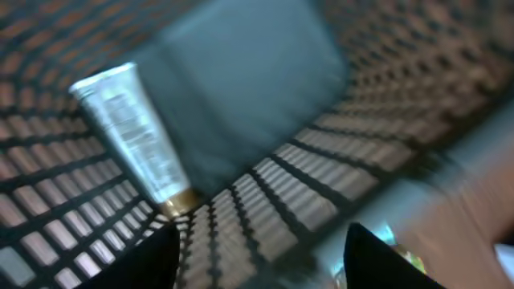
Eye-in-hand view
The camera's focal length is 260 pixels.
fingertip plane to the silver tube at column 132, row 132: 228 mm
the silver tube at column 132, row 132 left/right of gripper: left
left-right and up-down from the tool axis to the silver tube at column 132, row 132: 157 mm left, then 56 mm down
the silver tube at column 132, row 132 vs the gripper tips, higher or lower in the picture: higher
